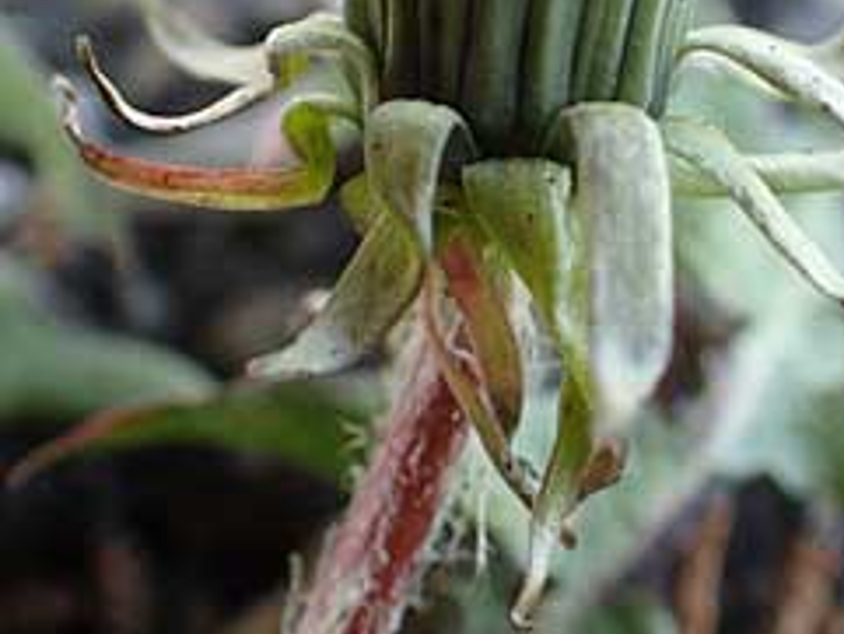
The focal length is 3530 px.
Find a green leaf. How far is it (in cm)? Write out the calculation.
Position in the image: (236, 425)
Endpoints: (19, 467), (376, 411)
Size in the image = √((376 - 19)² + (467 - 411)²) = 361 px
Physical size ≈ 1.4 cm
Depth = focal length × physical size / size in the image = 3530 × 1.4 / 361 = 13.7 cm
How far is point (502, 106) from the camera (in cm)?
10.2
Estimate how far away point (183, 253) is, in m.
0.17
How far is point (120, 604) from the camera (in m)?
0.15
